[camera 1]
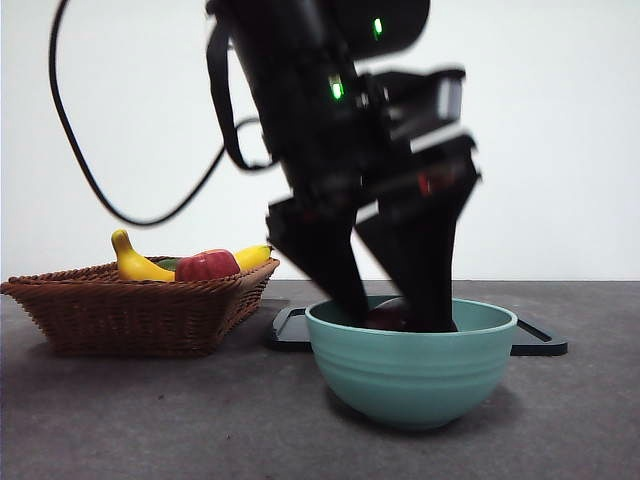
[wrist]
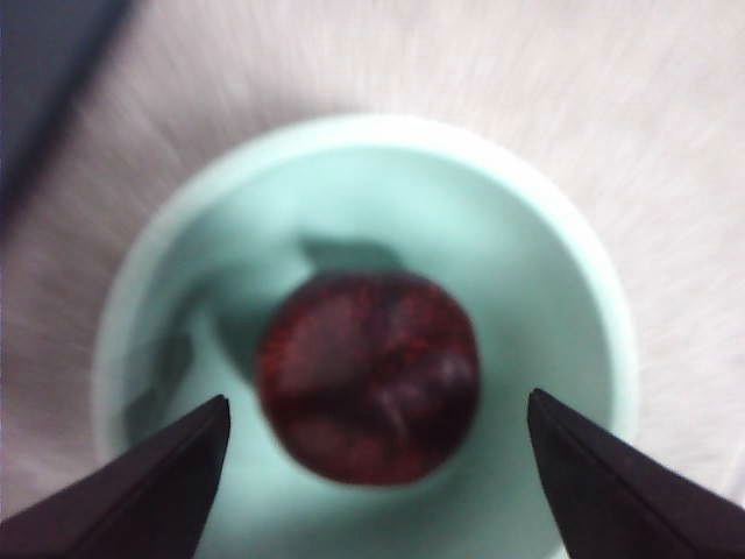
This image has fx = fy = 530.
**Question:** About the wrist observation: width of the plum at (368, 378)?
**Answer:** 0.053 m

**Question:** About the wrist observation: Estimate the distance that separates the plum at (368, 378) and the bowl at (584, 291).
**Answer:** 0.058 m

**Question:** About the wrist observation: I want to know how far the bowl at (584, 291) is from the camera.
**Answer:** 0.131 m

